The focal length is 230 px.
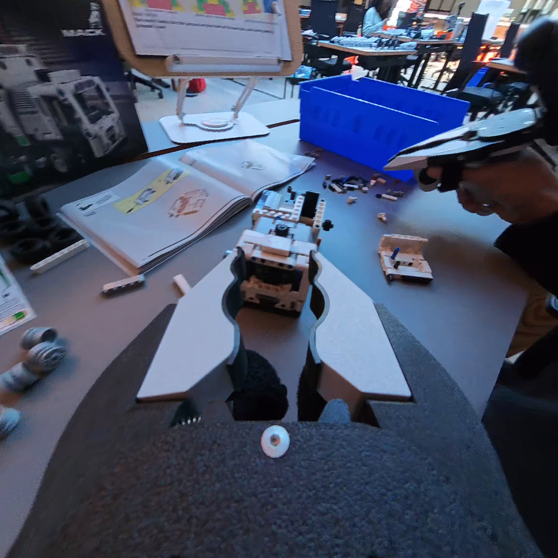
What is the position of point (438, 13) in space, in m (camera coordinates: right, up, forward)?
(3.122, 5.196, 4.577)

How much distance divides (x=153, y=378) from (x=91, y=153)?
0.458 m

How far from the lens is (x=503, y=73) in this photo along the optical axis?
2.041 m

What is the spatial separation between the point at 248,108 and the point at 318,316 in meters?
0.761

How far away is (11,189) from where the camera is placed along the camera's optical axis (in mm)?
307

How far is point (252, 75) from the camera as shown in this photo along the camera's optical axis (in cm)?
44.2

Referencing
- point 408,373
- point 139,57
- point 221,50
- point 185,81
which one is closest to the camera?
point 408,373

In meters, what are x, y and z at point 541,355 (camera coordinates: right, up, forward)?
(0.278, -0.081, 0.248)

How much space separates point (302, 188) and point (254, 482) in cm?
41.3

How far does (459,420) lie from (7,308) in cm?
33.9

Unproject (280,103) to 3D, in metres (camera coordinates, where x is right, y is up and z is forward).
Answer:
(0.006, 0.545, 0.728)

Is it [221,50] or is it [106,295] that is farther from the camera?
[221,50]

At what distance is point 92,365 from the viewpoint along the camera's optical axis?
193mm

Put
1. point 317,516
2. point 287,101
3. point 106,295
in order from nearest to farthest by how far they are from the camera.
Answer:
1. point 317,516
2. point 106,295
3. point 287,101

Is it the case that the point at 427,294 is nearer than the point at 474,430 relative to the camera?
No

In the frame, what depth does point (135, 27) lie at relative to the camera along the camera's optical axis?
34.4 centimetres

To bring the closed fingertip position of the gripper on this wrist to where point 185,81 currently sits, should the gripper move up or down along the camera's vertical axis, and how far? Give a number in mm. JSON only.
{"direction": "up", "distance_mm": 346}

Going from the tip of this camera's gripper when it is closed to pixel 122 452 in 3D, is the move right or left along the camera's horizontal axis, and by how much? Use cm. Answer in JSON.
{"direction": "left", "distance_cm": 3.4}

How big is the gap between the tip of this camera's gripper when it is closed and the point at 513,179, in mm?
323

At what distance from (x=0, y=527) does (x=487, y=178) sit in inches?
20.43

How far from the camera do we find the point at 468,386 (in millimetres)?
206

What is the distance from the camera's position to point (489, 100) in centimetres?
226.9

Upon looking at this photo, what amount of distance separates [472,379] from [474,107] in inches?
134.63

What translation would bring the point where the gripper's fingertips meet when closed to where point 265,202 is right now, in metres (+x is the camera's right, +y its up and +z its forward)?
(-0.015, 0.070, 0.106)

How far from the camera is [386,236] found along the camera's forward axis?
29.6cm

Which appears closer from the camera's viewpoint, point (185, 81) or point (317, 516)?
point (317, 516)

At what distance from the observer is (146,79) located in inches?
129.61
